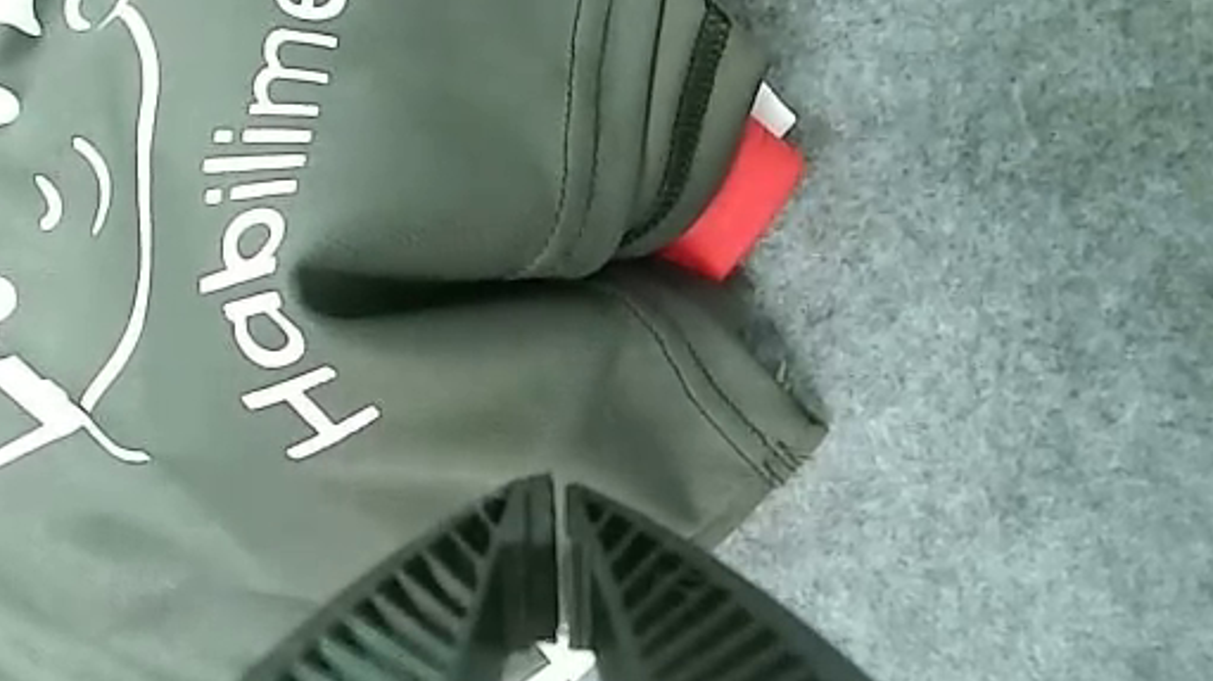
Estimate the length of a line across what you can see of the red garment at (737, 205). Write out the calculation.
Real size ~ 4.6 cm
Opposite edges: (696, 273), (792, 114)
Size in pixels = sqrt((792 - 696)**2 + (273 - 114)**2) = 186 px
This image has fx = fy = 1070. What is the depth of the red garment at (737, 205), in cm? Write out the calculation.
Distance from the camera = focal length * real size / size in pixels = 1070 * 4.6 / 186 = 26.5 cm
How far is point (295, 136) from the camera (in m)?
0.194
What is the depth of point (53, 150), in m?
0.222
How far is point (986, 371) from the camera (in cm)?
26.2
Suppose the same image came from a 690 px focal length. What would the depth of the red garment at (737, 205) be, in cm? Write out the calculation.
Distance from the camera = focal length * real size / size in pixels = 690 * 4.6 / 186 = 17.1 cm
